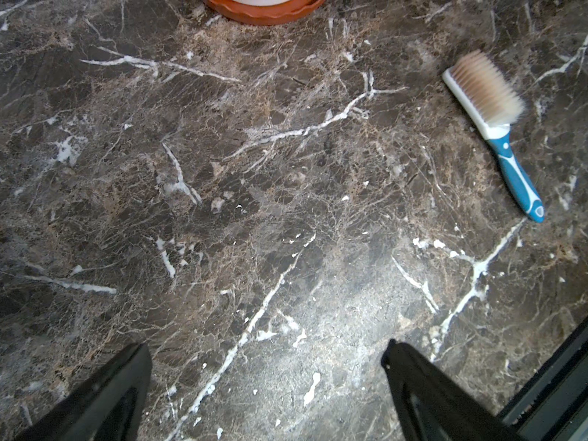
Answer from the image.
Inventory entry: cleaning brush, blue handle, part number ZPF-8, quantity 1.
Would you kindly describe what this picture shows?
It shows a brown-grey marbled surface with white veins, a brush with a blue and white handle and pale bristles at the right, part of a round orange object with something white in it at the top edge, and two dark gripper fingers at the bottom.
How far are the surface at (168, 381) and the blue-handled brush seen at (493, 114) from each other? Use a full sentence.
A string stretched from the surface at (168, 381) to the blue-handled brush seen at (493, 114) would measure 41.8 cm.
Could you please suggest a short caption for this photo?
A blue and white brush lies on a dark marbled surface in front of a robot gripper.
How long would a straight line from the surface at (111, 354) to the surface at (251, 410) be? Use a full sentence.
The surface at (251, 410) lies at a distance from the surface at (111, 354) of about 14.0 cm.
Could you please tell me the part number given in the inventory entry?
The part number given is ZPF-8.
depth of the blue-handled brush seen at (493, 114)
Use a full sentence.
The range from the camera to the blue-handled brush seen at (493, 114) is 28.9 cm.
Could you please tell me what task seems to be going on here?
The gripper is open above the surface and may be about to pick something up, but it isn't holding anything, so the exact task isn't clear.
